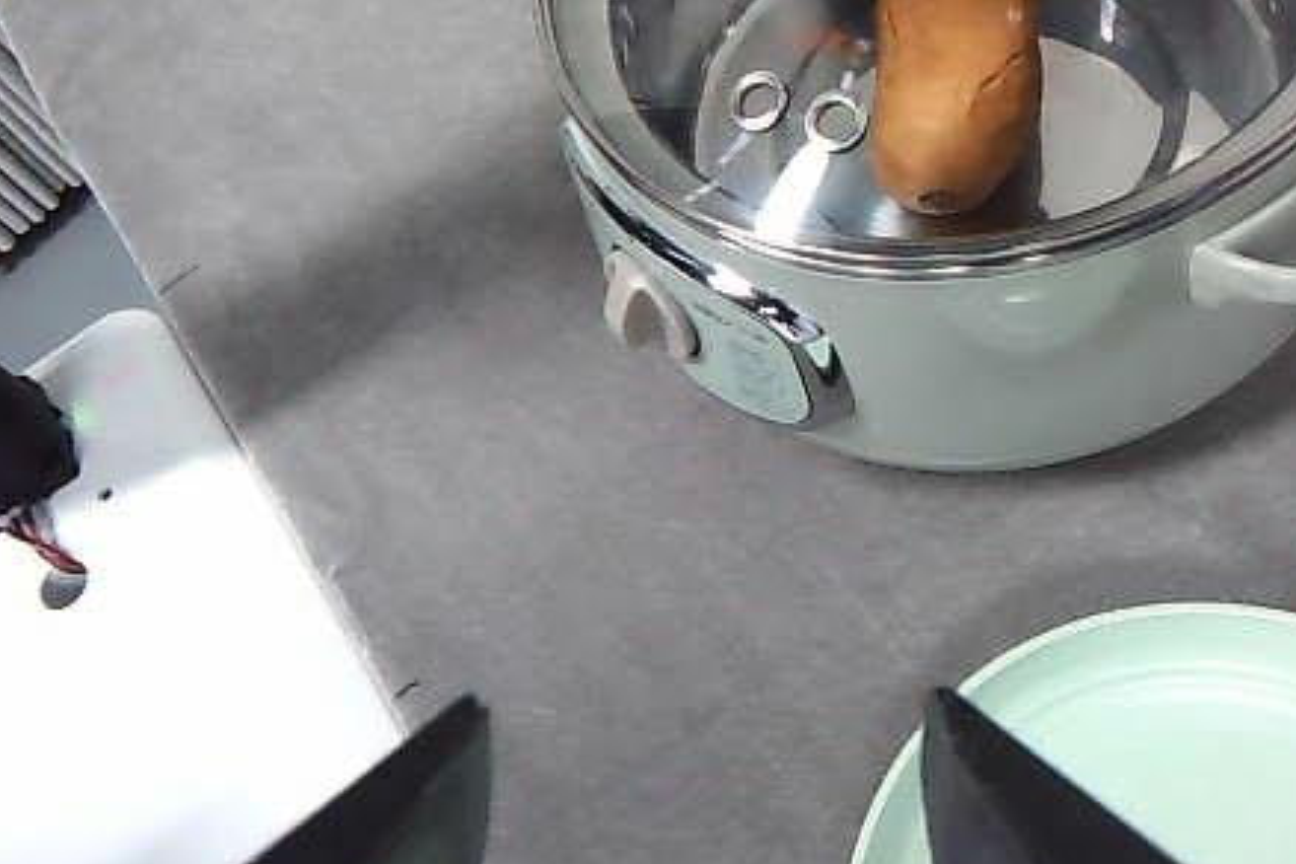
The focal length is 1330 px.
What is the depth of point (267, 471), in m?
0.51
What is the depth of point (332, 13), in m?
0.62
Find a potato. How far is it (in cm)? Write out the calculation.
Position in the image: (960, 1)
Edge pixels: (877, 71), (1040, 71)
Size in pixels = 1040 - 877 = 163 px
Actual size: about 4.8 cm
Depth = focal length * actual size / size in pixels = 1330 * 4.8 / 163 = 39.2 cm
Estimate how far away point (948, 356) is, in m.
0.35
